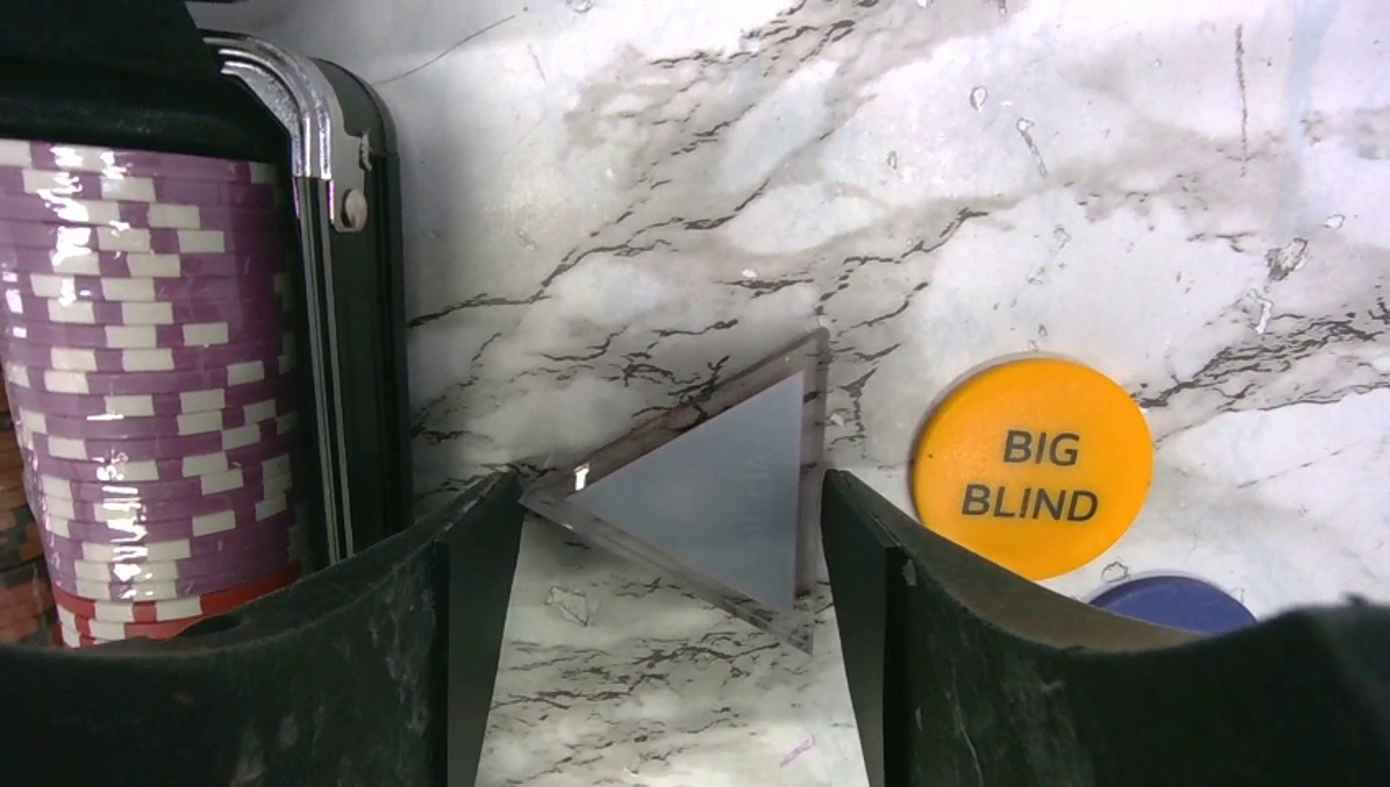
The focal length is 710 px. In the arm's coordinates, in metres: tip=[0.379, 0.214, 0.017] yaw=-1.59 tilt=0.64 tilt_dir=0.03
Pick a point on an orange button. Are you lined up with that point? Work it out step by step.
Orange button: pixel (1035, 450)
Spot straight below the gripper: (674, 487)
Error right in the picture ≈ 0.075 m
Error up in the picture ≈ 0.007 m
Picture right, in the arm's axes = (cos(yaw), sin(yaw)) = (cos(-1.59), sin(-1.59)) = (-0.019, -1.000)
Picture up, in the arm's axes = (-sin(yaw), cos(yaw)) = (1.000, -0.019)
Move = error right × picture right + error up × picture up = 0.075 × (-0.019, -1.000) + 0.007 × (1.000, -0.019) = (0.006, -0.075) m
Goal = tip + move = (0.379, 0.214) + (0.006, -0.075) = (0.385, 0.139) m
Length of the move = √(0.006² + (-0.075)²) = 0.075 m
Lined up (within 0.02 m)? 0.075 ≥ 0.02, so no
